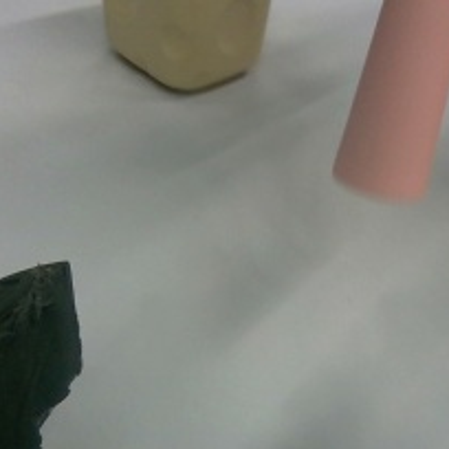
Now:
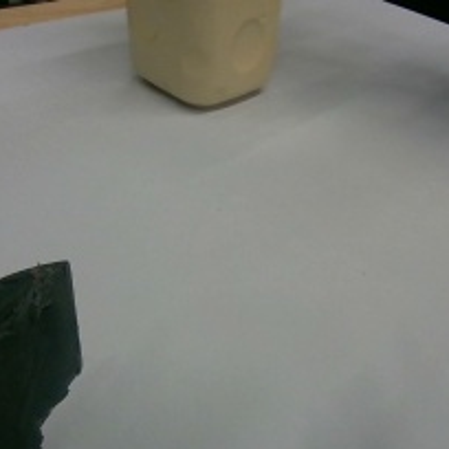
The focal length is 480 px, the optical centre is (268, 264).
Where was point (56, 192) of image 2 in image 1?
[15, 193]
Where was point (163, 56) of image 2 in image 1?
[141, 32]
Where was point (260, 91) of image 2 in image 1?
[246, 73]
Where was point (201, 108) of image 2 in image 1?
[182, 92]
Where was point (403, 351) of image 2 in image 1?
[385, 391]
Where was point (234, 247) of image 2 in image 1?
[210, 265]
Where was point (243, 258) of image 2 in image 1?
[219, 278]
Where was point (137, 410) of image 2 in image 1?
out of view
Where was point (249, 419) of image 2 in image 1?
out of view
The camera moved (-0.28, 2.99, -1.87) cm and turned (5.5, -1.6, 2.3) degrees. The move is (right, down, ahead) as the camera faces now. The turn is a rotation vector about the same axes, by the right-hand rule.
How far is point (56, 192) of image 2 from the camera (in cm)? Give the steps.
Same point in image 1: (15, 193)
Lens distortion: small
Without the rotation = (15, 193) rotated by (-5.5, 1.6, -2.3) degrees = (32, 250)
Shift in y = 250 - 192 = 58 px
Pixels from centre = 250 - 264 = -14 px
Depth = (focal length · move down - pixels from centre · move ahead) / shift = (480 · 2.99 - (-14) · (-1.87)) / 58 = (1435.2 - 26.18) / 58 = 1409.02 / 58 = 24.3 cm
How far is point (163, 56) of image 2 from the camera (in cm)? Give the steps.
Same point in image 1: (141, 32)
Lens distortion: small
Without the rotation = (141, 32) rotated by (-5.5, 1.6, -2.3) degrees = (152, 93)
Shift in y = 93 - 56 = 37 px
Pixels from centre = 93 - 264 = -171 px
Depth = (focal length · move down - pixels from centre · move ahead) / shift = (480 · 2.99 - (-171) · (-1.87)) / 37 = (1435.2 - 319.77) / 37 = 1115.43 / 37 = 30.1 cm
